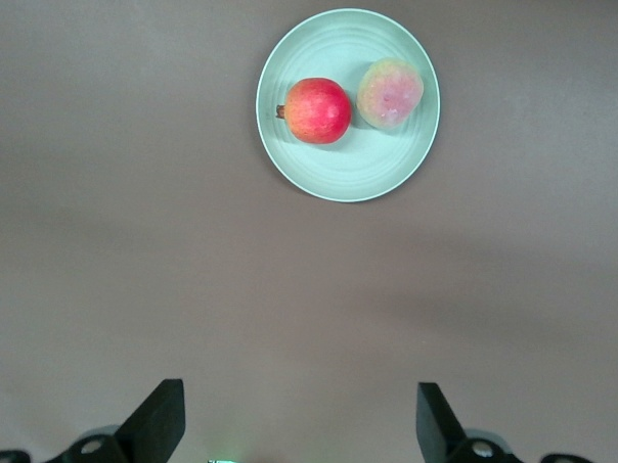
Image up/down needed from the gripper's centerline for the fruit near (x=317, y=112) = Up.
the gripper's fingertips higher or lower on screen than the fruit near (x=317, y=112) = Lower.
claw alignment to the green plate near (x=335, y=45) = Right: 2.0 centimetres / up: 26.7 centimetres.
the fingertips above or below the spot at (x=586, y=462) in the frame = Above.
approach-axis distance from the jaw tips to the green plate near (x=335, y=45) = 35.0 centimetres.
